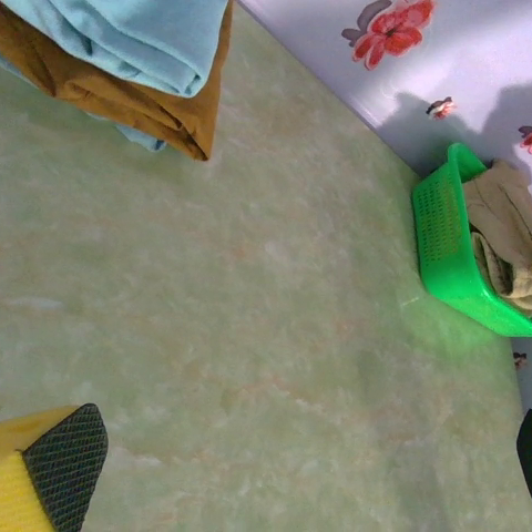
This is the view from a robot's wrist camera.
**Question:** Quick one: is the light blue cloth at x=141, y=33 right or left of the gripper in the frame?
**Answer:** left

**Question:** gripper right or left of the orange garment at x=118, y=106?
**Answer:** right

